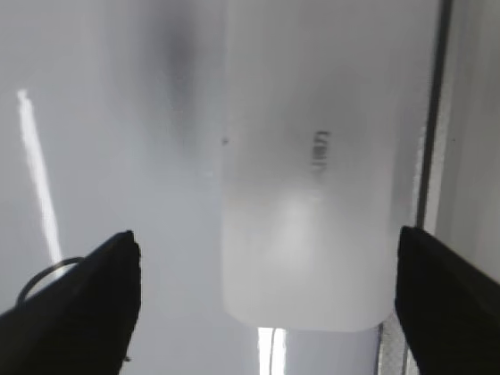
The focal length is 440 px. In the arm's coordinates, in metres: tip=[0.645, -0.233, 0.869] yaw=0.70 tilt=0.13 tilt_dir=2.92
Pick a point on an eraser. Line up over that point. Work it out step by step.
Eraser: pixel (323, 149)
Spot straight below the gripper: (273, 203)
Offset right in the image: about 0.017 m
Offset up in the image: about 0.022 m
Image right, in the arm's axes = (cos(yaw), sin(yaw)) = (cos(0.70), sin(0.70)) = (0.765, 0.644)
Image up, in the arm's axes = (-sin(yaw), cos(yaw)) = (-0.644, 0.765)
Move = offset right * image right + offset up * image up = 0.017 * (0.765, 0.644) + 0.022 * (-0.644, 0.765) = (-0.001, 0.028) m
Goal = tip + move = (0.645, -0.233) + (-0.001, 0.028) = (0.644, -0.205) m
Length of the move = sqrt((-0.001)^2 + 0.028^2) = 0.028 m
Lined up before moving (within 0.02 m)? 0.028 >= 0.02, so no
